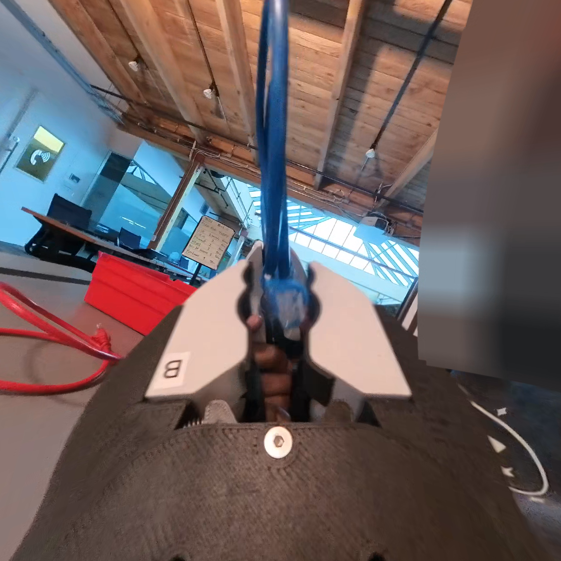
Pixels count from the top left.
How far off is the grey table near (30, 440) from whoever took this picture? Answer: 0.15 m
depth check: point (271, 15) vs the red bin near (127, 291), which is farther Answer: The red bin near (127, 291)
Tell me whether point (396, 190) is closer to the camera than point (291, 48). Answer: No
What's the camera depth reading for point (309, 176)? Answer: 4.61 m
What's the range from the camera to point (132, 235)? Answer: 3.88 m
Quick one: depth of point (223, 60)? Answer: 3.06 m
